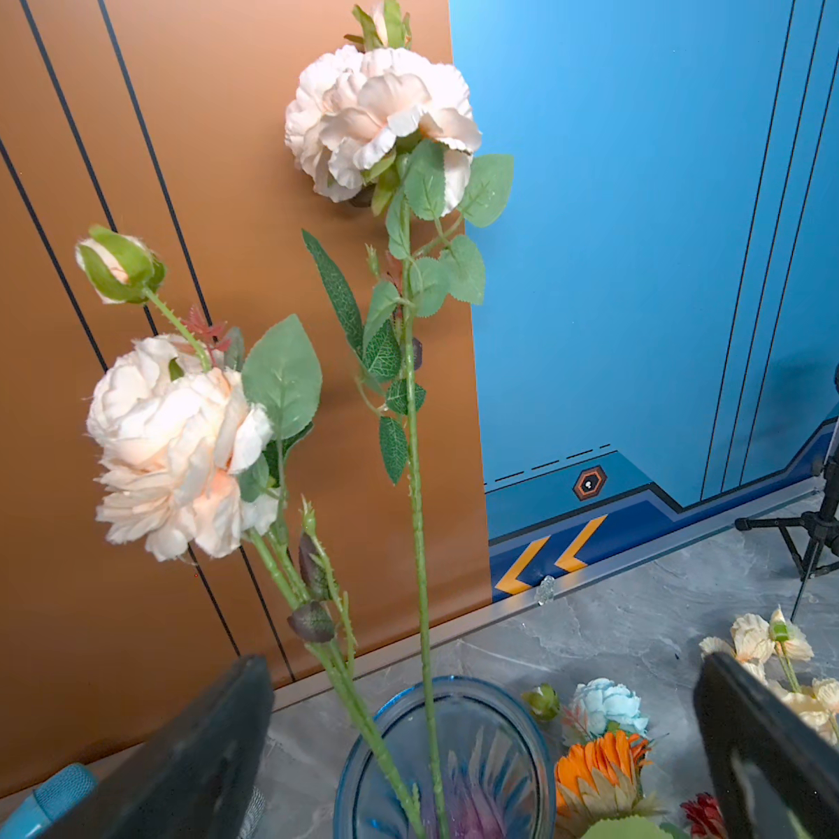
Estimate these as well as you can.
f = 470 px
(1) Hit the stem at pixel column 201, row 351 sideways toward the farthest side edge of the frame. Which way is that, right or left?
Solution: right
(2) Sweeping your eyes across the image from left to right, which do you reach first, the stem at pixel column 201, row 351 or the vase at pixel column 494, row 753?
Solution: the stem
